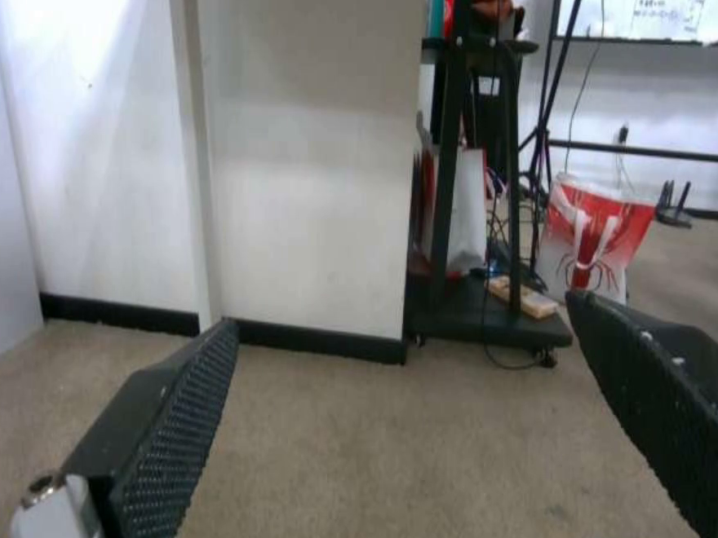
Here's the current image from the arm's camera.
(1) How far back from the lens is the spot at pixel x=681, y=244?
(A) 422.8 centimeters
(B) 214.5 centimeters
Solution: (B) 214.5 centimeters
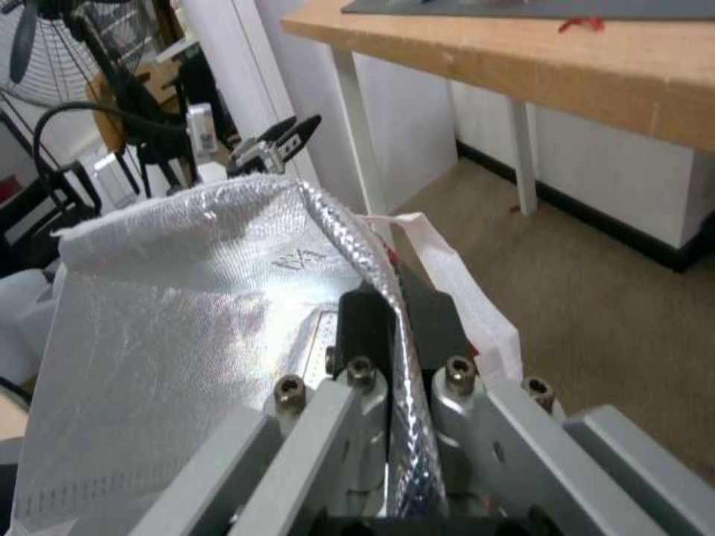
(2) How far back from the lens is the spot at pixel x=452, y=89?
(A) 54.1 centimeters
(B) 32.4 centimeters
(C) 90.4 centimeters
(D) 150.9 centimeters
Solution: (D) 150.9 centimeters
